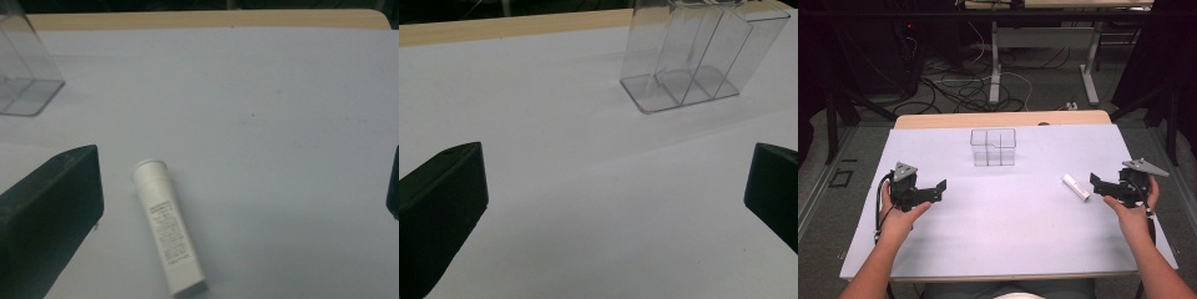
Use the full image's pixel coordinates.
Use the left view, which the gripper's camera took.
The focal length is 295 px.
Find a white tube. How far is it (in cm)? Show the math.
Location: (169, 239)
Edges: (152, 233), (182, 223)
Apparent span = √((182 - 152)² + (233 - 223)²) = 32 px
True span ≈ 1.9 cm
Distance = focal length × true span / apparent span = 295 × 1.9 / 32 = 17.5 cm
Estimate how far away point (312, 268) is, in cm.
17.0
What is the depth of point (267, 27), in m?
0.36
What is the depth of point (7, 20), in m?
0.26
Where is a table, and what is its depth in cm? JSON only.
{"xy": [309, 96], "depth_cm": 26.9}
